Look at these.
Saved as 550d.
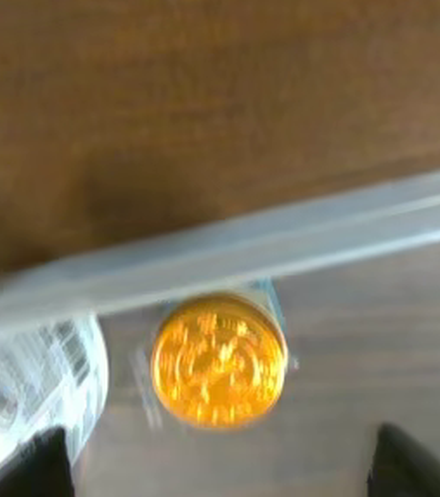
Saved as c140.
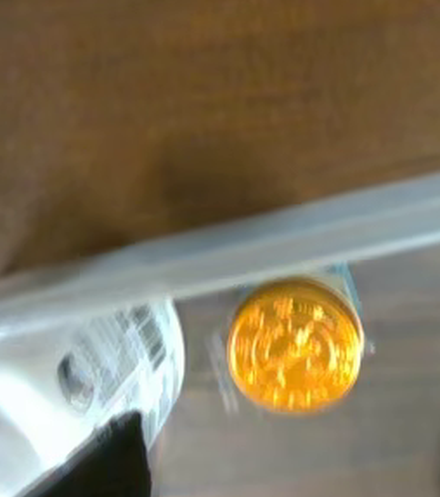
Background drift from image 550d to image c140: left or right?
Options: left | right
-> right
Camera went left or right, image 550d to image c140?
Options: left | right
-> left
